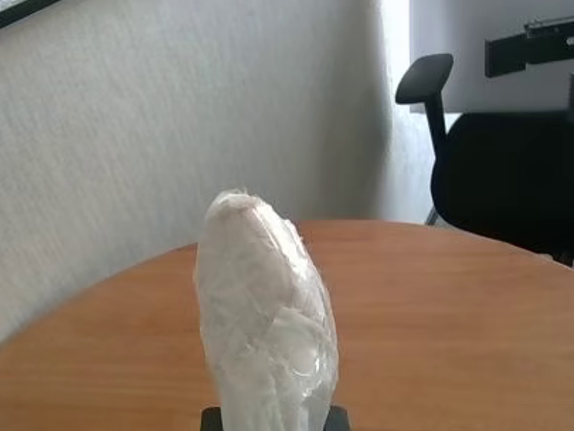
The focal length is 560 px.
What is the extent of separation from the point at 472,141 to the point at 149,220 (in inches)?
28.49

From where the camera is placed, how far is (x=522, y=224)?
1.04m

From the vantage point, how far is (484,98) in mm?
1251

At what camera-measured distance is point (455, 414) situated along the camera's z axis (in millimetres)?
335

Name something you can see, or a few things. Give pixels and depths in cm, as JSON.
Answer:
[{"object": "black office chair", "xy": [529, 166], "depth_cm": 104.9}, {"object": "sandbag", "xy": [267, 352], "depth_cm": 15.4}]

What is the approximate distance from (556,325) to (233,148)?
0.53 meters

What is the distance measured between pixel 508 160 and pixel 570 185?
0.392 ft

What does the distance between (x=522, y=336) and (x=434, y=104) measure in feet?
2.71

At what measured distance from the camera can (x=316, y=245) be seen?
51.3 centimetres

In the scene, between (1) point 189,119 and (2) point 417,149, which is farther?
(2) point 417,149

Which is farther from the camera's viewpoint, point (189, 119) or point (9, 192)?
point (189, 119)

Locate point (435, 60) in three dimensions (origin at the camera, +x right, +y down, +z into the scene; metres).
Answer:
(0.308, -0.321, 1.229)

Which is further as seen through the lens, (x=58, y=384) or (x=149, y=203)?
(x=149, y=203)

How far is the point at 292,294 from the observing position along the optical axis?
163mm

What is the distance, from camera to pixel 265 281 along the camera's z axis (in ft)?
0.55

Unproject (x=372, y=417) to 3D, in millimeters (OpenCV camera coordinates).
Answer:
(54, 127, 345)

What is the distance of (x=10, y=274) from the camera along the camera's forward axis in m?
0.50

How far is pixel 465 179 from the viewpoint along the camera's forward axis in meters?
1.11
